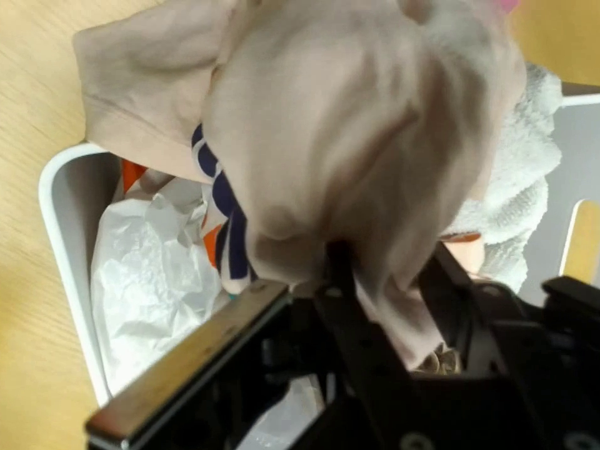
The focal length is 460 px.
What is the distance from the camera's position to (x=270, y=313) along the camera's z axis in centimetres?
11.5

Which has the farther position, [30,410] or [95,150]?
[30,410]

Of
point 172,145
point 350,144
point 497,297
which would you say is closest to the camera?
point 497,297

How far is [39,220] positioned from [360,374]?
1.208ft

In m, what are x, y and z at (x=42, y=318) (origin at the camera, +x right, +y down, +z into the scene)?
(-0.227, 0.083, 0.411)

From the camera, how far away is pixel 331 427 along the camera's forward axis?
0.08 meters

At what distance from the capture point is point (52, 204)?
21.7 cm

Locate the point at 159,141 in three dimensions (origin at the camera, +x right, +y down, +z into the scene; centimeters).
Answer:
(-6.3, -3.8, 20.8)

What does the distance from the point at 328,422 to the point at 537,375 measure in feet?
0.13

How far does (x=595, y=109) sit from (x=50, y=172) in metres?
0.36

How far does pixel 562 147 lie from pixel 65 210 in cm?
36.7

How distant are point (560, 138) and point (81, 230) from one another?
36.4cm

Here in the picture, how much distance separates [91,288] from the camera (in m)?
0.25

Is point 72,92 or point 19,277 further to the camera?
point 19,277

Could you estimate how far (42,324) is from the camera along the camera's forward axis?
413mm

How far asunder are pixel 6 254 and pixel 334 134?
1.147ft

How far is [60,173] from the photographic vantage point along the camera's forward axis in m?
0.22

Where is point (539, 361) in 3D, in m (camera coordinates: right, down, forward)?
(0.046, 0.026, 0.087)

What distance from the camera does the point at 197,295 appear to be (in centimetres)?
25.0

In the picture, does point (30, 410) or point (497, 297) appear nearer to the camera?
point (497, 297)

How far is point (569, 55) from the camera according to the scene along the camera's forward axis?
1.392ft

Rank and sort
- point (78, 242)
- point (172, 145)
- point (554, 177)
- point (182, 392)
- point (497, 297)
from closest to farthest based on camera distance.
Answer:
point (182, 392), point (497, 297), point (172, 145), point (78, 242), point (554, 177)

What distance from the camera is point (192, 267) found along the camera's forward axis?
246 mm
